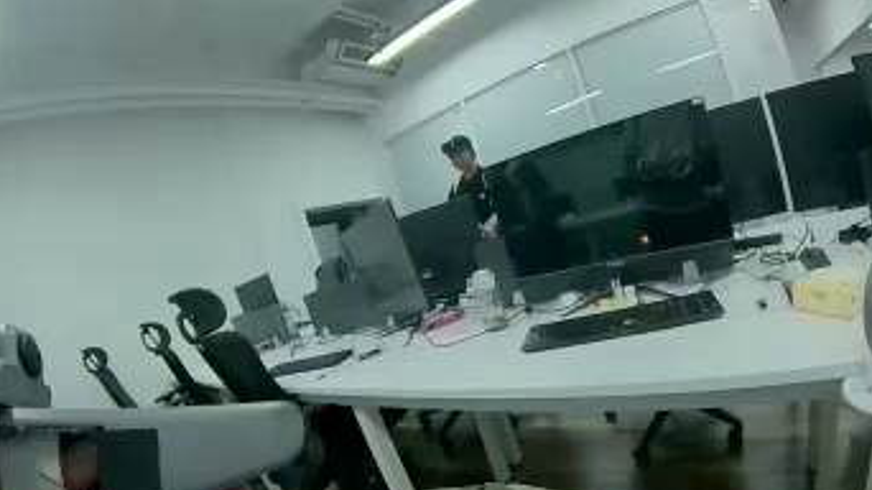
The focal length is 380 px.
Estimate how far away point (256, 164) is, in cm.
330.5
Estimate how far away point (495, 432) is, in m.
1.643
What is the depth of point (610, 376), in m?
0.658
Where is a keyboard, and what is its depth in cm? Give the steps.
Location: (623, 317)
Edge pixels: (524, 342), (716, 301)
Apparent size = sqrt((716 - 524)^2 + (342 - 301)^2) = 196 px
True size ≈ 44.9 cm
Depth = focal length * true size / apparent size = 380 * 44.9 / 196 = 87.1 cm
